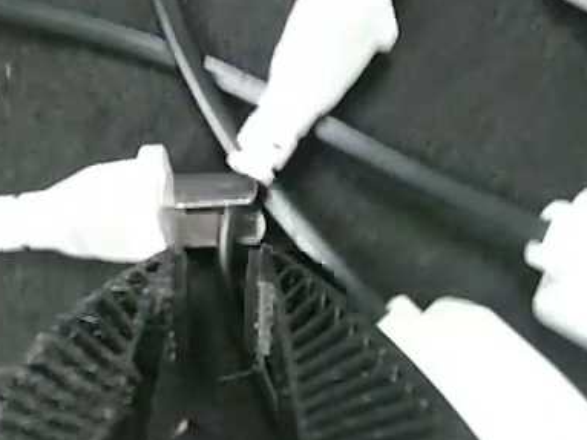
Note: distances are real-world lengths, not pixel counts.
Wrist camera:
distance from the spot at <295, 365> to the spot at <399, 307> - 1.3 in
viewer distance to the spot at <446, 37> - 5.5 in
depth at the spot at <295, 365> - 4.1 in
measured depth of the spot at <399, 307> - 5.2 in
